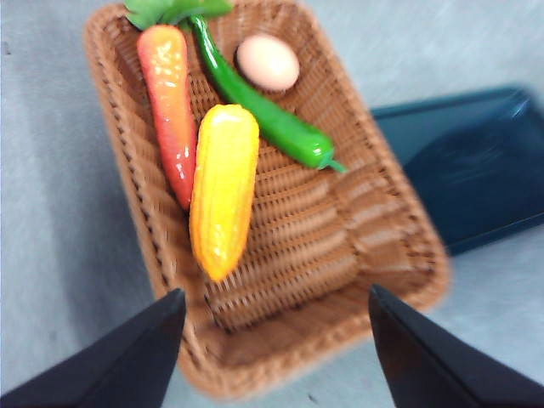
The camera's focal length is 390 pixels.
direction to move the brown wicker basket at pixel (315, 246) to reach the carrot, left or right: left
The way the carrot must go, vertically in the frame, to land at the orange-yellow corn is down.
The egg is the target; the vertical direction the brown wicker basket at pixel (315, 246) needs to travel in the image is up.
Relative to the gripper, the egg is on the left.
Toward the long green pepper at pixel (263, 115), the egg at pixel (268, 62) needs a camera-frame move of 4 mm to the left, 50 mm down and 13 mm back.
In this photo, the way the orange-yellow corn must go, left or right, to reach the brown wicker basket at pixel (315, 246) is right.
